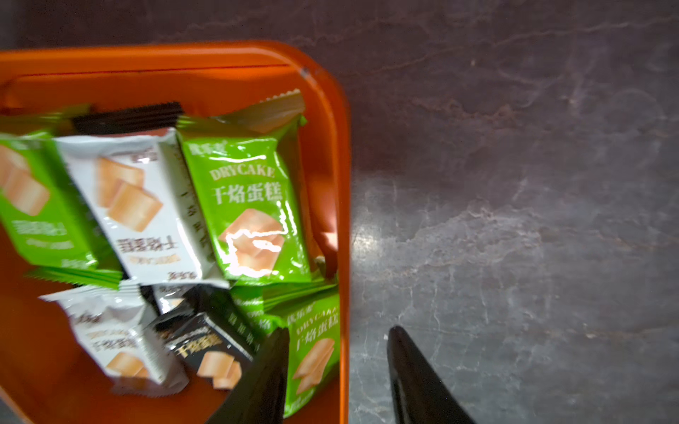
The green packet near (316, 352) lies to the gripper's left.
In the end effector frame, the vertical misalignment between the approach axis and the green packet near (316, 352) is 0.04 m down.
